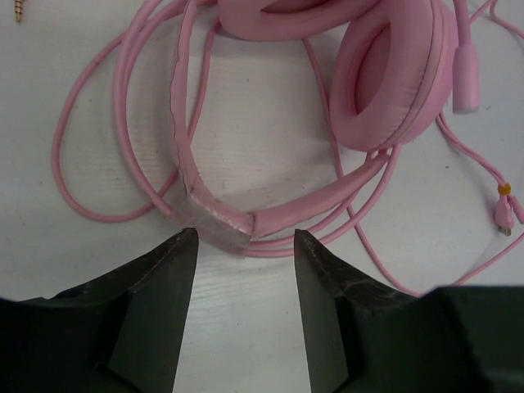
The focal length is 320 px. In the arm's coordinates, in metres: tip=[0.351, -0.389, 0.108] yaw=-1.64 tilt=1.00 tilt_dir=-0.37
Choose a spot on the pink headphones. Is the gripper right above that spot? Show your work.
Pink headphones: pixel (406, 51)
Going straight down, the gripper lands at: (217, 231)
Offset right in the picture ≈ 0.089 m
Offset up in the picture ≈ 0.100 m
Picture right, in the arm's axes = (cos(yaw), sin(yaw)) = (cos(-1.64), sin(-1.64)) = (-0.069, -0.998)
Picture up, in the arm's axes = (-sin(yaw), cos(yaw)) = (0.998, -0.069)
Move = offset right · picture right + offset up · picture up = 0.089 · (-0.069, -0.998) + 0.100 · (0.998, -0.069) = (0.094, -0.096) m
Target = tip + move = (0.351, -0.389) + (0.094, -0.096) = (0.445, -0.485) m
Distance to move = √(0.094² + (-0.096)²) = 0.134 m
Lined up (within 0.02 m)? 0.134 ≥ 0.02, so no
